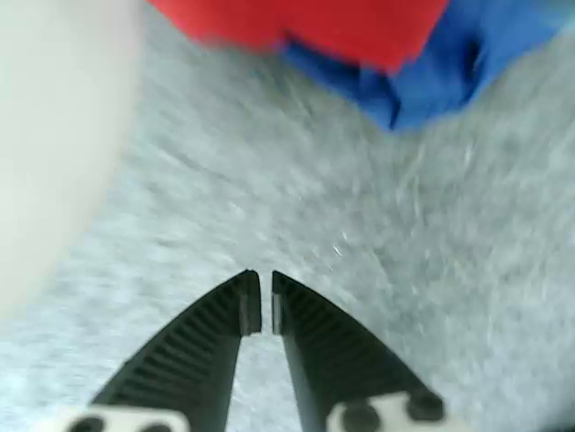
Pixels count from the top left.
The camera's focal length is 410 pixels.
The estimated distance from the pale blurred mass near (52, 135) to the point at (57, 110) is 1.1 centimeters.
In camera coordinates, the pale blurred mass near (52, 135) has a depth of 17.6 centimeters.
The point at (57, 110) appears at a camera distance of 17.1 centimeters.
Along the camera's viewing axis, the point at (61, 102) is 17.0 centimeters out.
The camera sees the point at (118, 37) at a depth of 15.8 centimeters.
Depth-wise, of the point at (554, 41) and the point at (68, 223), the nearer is the point at (554, 41).
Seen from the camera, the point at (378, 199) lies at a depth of 19.4 centimeters.
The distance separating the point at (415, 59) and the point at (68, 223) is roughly 16.9 centimeters.
